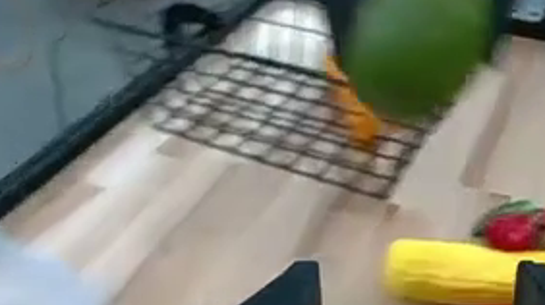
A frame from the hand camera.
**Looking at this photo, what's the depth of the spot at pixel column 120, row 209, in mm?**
around 517 mm

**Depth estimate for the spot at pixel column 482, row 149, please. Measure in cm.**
around 53.4 cm

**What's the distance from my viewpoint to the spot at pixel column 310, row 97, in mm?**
around 622 mm

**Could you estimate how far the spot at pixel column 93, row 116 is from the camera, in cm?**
around 60.0 cm

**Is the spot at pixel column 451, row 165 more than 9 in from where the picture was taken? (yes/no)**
yes

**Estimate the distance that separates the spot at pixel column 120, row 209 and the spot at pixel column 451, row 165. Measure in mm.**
around 273 mm

